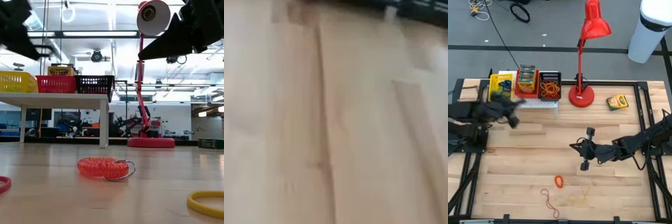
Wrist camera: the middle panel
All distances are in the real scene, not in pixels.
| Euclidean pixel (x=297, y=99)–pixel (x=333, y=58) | 7.7 centimetres |
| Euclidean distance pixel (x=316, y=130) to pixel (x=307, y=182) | 5.5 centimetres |
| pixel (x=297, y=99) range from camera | 40.1 centimetres |
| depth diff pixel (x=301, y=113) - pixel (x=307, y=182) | 5.5 centimetres |
